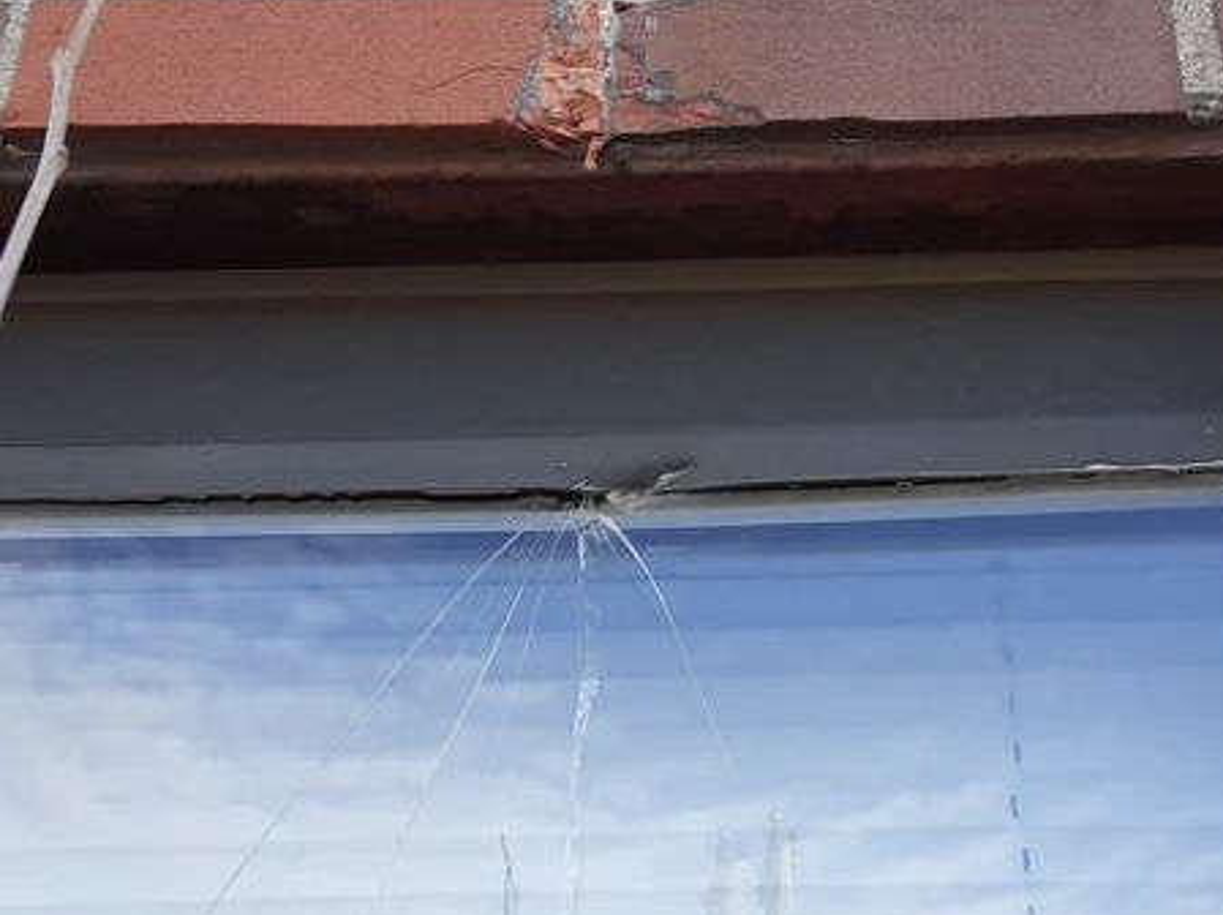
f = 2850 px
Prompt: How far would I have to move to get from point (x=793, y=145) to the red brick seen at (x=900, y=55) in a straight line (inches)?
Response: 1.9 inches

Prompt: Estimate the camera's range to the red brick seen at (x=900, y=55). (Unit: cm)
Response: 99.5 centimetres

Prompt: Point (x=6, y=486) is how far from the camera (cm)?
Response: 102.1 centimetres

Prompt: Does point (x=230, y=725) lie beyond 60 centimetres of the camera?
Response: yes

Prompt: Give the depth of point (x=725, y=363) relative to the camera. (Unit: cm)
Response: 104.4 centimetres

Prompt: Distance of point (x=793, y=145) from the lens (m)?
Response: 0.993 metres

